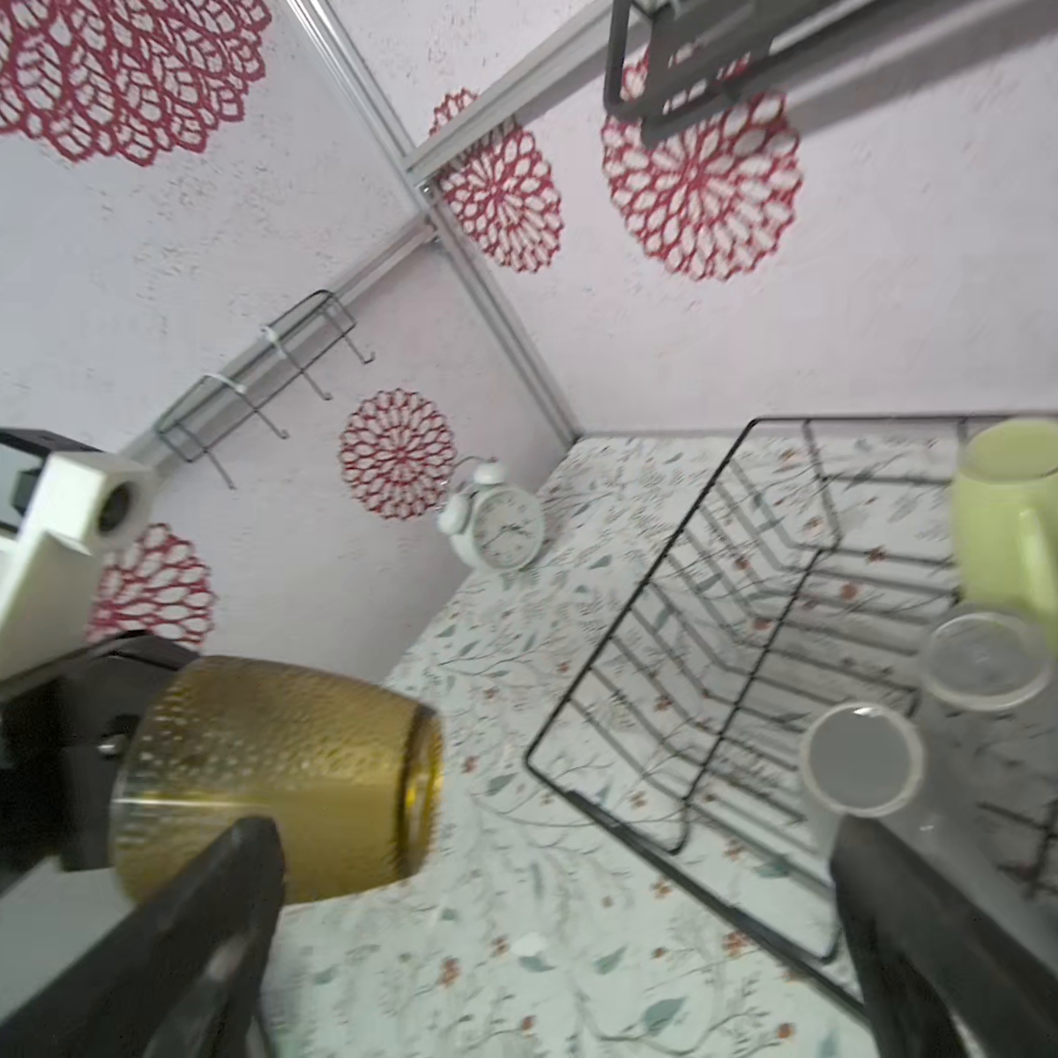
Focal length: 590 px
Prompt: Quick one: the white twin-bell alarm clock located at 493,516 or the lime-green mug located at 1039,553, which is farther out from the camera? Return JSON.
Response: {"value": "white twin-bell alarm clock"}

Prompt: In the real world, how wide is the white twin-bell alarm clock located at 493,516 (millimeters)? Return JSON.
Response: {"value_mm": 126}

